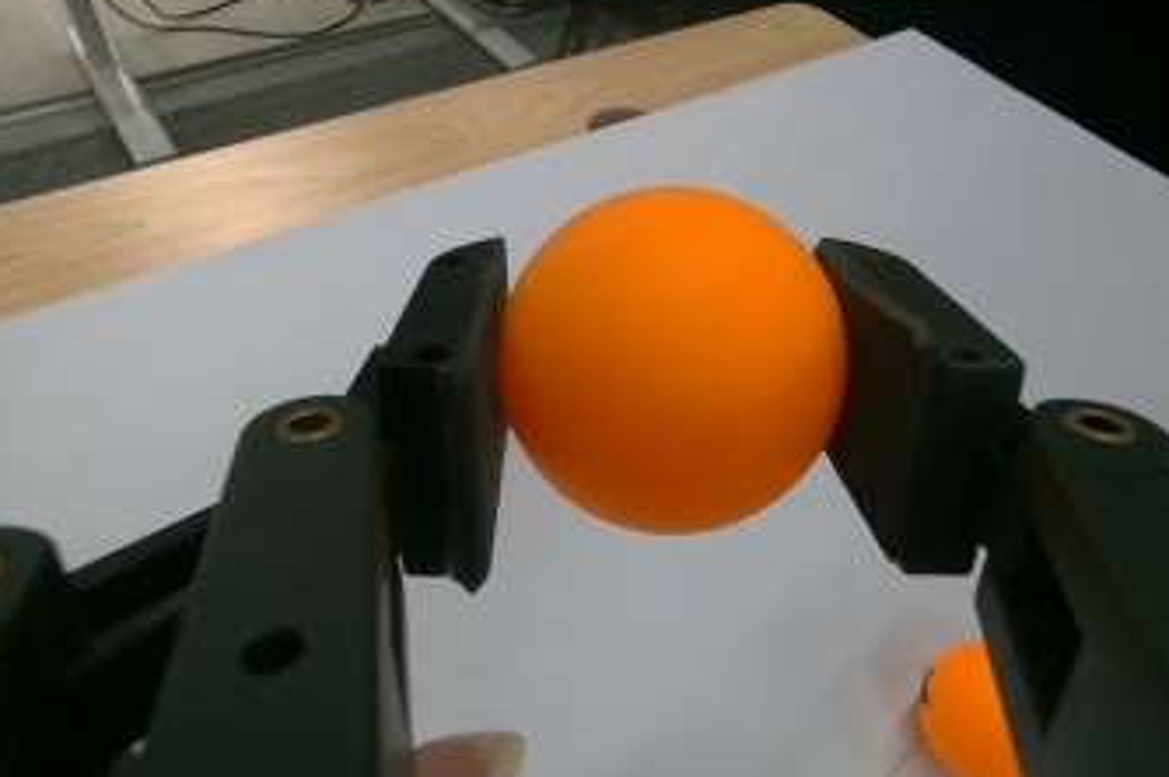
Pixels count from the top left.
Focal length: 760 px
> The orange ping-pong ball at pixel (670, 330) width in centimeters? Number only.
4.5
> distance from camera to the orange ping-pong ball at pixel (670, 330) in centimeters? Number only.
9.0
